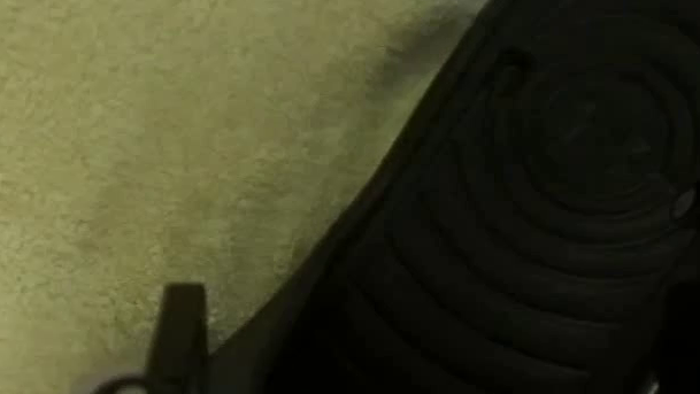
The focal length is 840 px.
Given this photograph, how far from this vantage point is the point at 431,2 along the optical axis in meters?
0.232

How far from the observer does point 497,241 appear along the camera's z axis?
213 mm

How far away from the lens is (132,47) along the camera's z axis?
7.84 inches

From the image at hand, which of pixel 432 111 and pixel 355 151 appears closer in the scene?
pixel 432 111

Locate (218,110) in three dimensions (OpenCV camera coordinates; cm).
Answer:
(-3.4, -2.2, 21.7)

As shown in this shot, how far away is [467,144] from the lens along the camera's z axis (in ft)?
0.713

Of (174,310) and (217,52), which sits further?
(217,52)

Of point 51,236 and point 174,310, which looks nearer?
point 174,310

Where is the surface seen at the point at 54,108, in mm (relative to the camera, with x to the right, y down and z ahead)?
(-70, -21, 196)

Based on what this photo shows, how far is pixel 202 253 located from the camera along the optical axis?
23.2 centimetres

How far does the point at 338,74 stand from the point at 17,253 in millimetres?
96

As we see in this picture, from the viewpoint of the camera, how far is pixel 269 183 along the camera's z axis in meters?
0.233

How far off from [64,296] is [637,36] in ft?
0.527

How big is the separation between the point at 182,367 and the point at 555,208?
0.394ft

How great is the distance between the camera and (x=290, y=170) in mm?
235

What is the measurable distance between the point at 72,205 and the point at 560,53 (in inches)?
5.05

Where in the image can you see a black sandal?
(602,148)

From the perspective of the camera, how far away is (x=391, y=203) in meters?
0.214
